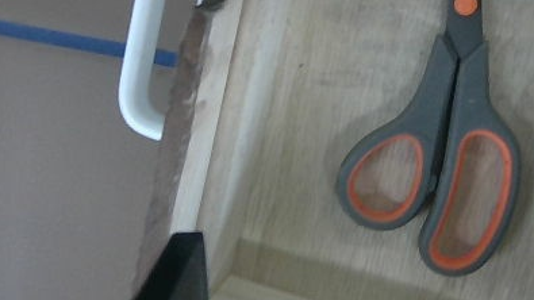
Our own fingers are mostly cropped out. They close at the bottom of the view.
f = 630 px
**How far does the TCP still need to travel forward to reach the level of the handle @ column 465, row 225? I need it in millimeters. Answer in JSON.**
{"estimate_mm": 106}

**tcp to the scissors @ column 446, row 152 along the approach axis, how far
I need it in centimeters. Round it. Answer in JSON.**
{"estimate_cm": 10}

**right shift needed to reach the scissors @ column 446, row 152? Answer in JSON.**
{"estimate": true}

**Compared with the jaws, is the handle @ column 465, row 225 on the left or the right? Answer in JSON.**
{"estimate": "right"}

